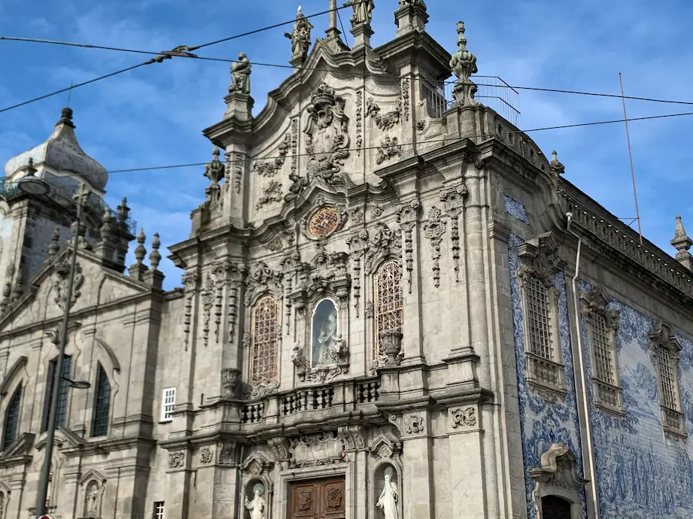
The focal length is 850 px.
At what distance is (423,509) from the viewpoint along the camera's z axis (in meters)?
19.9

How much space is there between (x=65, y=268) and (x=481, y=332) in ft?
64.4

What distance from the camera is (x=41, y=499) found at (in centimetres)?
1557

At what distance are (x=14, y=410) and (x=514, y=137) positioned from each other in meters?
22.6

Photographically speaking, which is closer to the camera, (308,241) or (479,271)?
(479,271)

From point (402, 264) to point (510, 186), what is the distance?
363 cm

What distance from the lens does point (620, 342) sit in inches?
1049

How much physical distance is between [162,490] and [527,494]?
12.9 meters

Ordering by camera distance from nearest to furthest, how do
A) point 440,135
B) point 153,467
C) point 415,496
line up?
point 415,496, point 440,135, point 153,467

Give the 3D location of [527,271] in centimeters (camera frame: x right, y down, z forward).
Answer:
(487, 32, 2284)

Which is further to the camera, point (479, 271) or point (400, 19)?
point (400, 19)

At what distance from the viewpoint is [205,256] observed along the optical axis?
2835cm

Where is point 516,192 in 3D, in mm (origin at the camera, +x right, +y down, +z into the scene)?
(4693, -1852, 23486)

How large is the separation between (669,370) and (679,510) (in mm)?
5217

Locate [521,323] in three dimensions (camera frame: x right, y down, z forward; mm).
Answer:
(4562, 1673, 21976)

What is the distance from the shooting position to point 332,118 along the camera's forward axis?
89.2 ft

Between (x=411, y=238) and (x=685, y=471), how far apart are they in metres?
13.1

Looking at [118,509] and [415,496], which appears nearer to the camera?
[415,496]

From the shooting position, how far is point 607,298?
88.0 feet

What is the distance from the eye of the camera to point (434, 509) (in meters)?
19.9

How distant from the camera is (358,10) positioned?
27.7 metres

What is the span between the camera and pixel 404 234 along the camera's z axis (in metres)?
23.2

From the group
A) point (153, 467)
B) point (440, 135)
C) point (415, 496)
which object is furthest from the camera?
point (153, 467)
